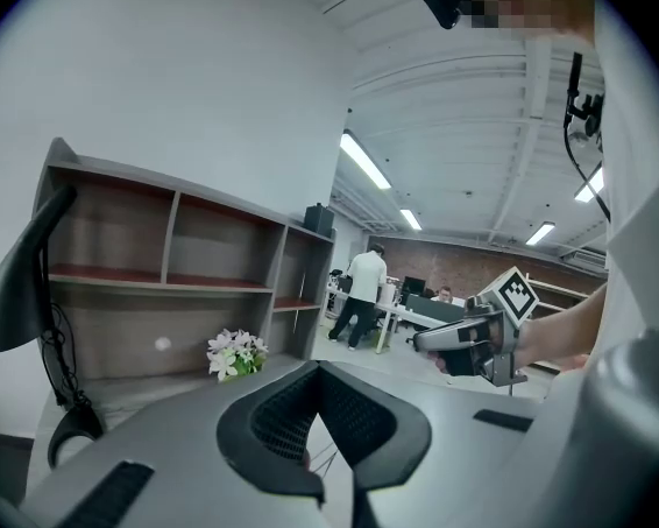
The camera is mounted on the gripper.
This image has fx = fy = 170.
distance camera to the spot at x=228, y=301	0.54 m
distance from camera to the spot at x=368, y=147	2.31 m
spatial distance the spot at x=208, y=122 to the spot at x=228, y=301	0.60 m
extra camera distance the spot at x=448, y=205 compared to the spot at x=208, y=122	2.81 m
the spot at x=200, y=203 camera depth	0.37 m
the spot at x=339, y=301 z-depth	3.37 m
